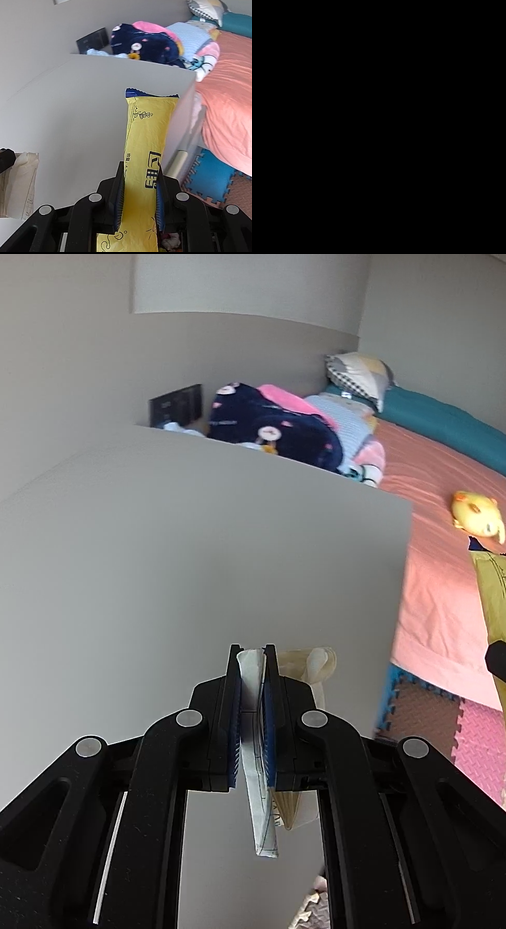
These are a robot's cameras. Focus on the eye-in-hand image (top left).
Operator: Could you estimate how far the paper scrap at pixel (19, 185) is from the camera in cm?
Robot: 13.9
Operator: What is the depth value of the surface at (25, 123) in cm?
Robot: 33.5
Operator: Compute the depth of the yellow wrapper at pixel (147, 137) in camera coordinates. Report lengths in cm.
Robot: 11.8
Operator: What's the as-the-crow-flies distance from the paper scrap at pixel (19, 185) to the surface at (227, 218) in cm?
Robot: 18.1
